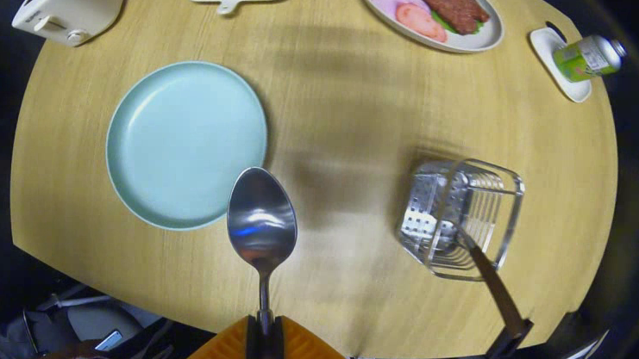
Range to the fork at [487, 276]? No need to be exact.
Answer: 0.18 metres
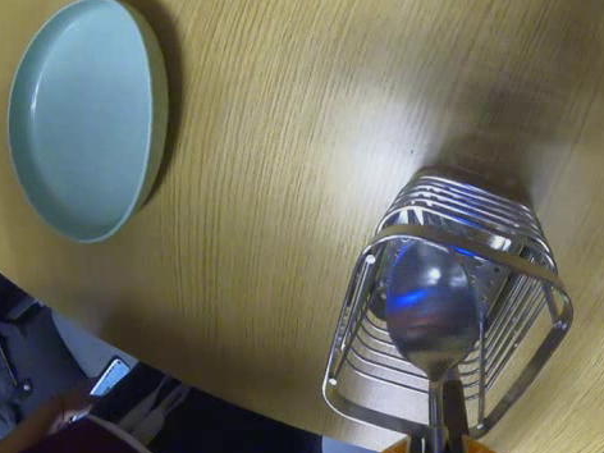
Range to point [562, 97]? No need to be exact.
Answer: 0.16 metres
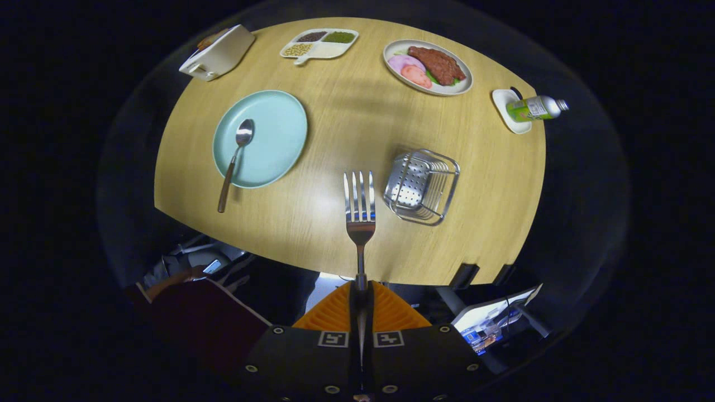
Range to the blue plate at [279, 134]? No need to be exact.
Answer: 0.27 metres
